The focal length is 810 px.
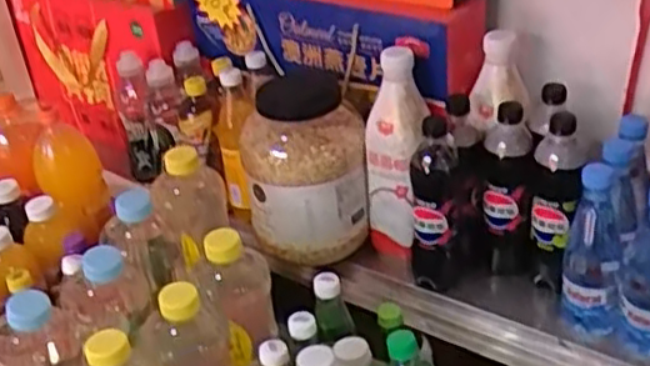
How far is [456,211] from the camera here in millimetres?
1020

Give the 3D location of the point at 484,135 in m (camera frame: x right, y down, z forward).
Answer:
(0.202, -0.060, 1.033)

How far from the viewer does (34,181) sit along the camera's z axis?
4.716 feet

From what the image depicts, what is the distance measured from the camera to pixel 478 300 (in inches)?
43.87

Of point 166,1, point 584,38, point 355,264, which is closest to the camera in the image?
point 584,38

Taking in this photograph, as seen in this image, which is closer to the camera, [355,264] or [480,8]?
[480,8]

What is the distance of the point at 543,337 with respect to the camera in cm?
102.0

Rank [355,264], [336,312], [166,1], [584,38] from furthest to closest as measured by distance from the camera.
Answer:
[166,1] > [355,264] > [584,38] > [336,312]

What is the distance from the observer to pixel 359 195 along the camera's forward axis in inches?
43.03

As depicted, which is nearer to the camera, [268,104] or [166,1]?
[268,104]

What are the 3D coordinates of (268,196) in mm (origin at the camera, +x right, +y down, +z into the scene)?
(-76, 18, 1081)

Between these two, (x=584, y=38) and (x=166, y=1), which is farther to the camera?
(x=166, y=1)

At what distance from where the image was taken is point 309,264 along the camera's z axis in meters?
1.142

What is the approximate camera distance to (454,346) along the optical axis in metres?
1.104

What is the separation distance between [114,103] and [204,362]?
2.510 ft

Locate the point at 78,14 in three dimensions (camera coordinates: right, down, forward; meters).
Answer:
(-0.457, -0.313, 1.486)

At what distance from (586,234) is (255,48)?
0.557m

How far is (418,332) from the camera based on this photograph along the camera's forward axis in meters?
1.073

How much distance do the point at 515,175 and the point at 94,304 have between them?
0.521 meters

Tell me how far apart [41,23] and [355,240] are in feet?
3.180

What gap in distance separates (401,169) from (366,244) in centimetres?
15.9

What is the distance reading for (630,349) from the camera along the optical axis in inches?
38.28

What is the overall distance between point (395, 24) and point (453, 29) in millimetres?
74
